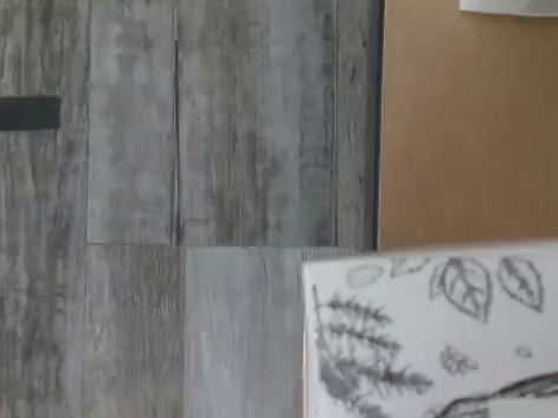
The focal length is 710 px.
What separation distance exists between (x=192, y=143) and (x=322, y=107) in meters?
0.073

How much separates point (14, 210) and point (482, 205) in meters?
0.246

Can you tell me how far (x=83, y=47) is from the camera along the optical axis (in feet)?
1.298

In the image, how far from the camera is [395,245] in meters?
0.305

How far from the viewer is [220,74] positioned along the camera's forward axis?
1.280 feet

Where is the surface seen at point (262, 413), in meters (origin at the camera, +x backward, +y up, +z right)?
(-0.376, -0.109, -0.009)

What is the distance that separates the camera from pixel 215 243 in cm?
38.4

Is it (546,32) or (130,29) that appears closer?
(546,32)

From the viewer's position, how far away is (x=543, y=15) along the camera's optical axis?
30.1cm

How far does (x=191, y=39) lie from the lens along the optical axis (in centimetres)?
39.2

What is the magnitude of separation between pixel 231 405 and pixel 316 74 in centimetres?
18.3

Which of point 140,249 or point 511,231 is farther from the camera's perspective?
point 140,249

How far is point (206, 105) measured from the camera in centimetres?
38.9

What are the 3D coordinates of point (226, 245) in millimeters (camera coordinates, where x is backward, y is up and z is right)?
(-383, -20, -28)

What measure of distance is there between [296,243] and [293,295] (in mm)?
28

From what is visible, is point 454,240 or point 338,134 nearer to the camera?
point 454,240

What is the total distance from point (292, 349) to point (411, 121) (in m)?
0.142

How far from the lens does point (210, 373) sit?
0.379 metres

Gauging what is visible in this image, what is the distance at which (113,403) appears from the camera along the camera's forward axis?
1.251 feet

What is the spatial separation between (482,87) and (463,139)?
2.4 cm

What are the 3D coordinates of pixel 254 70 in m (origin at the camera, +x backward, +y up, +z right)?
(-0.389, 0.075, -0.013)
